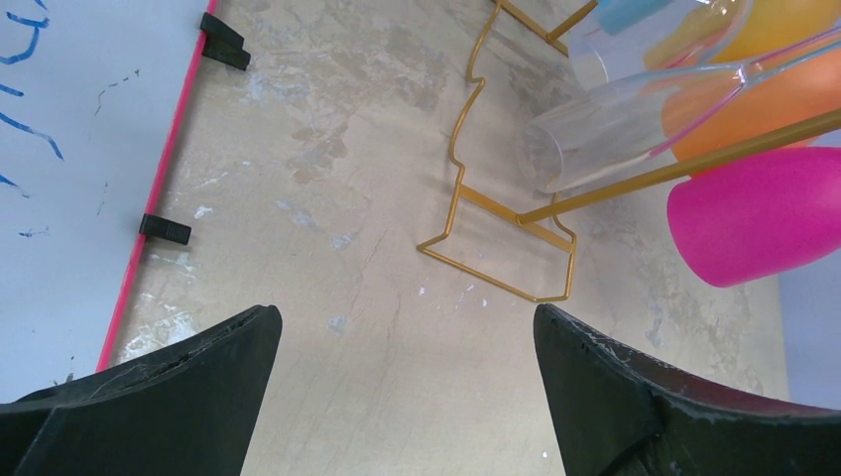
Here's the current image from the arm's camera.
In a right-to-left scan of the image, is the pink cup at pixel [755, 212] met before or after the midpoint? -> Before
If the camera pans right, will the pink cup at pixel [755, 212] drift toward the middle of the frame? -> Yes
